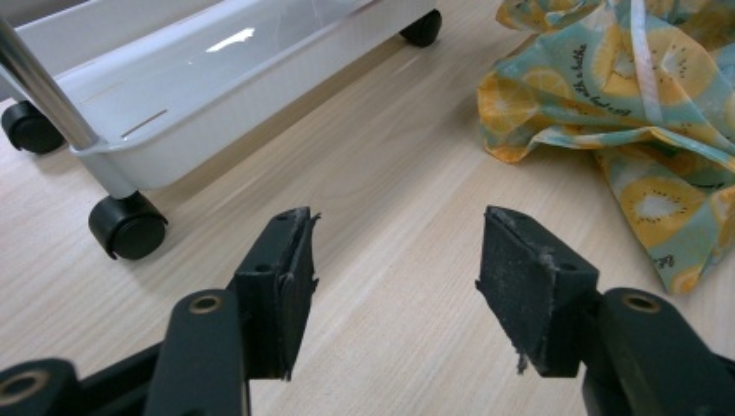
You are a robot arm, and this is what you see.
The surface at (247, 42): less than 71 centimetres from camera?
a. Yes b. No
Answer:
a
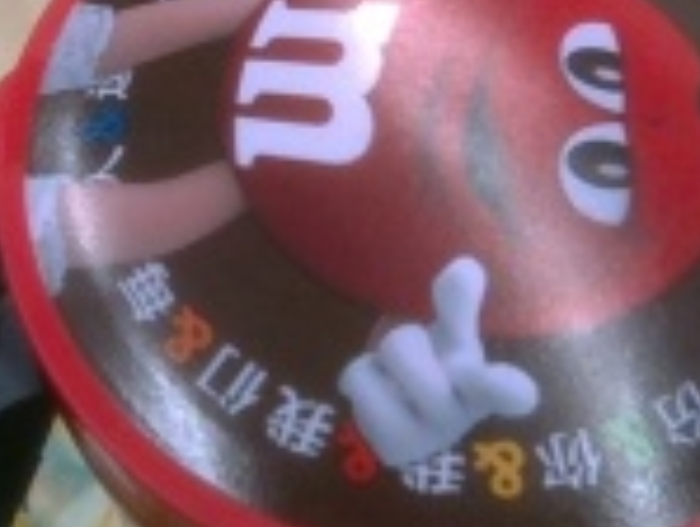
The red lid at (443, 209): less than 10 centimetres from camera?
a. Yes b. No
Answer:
a
